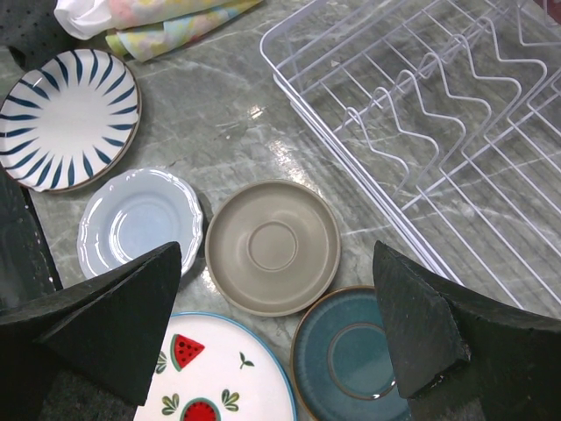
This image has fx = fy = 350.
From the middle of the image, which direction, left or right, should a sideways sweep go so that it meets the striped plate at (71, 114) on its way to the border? Left
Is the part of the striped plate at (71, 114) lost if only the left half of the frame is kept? No
